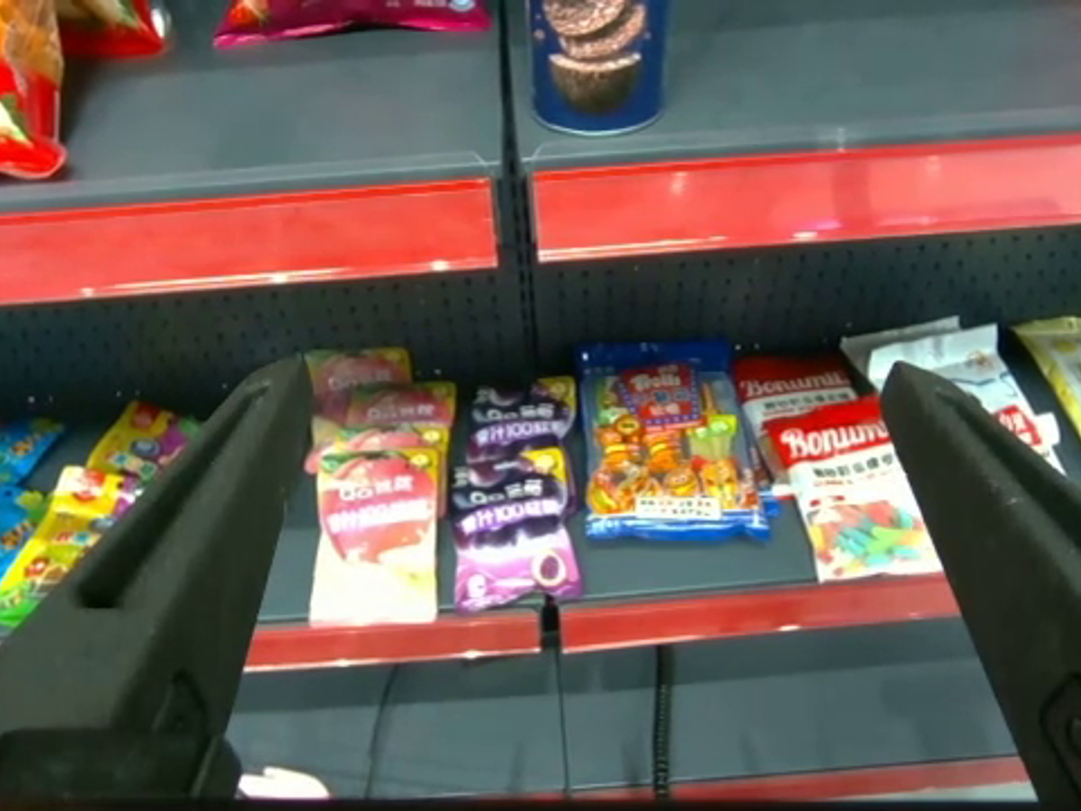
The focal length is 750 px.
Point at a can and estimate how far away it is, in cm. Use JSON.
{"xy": [600, 37], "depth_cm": 34.7}
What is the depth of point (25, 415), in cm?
87.9
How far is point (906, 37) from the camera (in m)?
0.443
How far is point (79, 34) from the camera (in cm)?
49.2
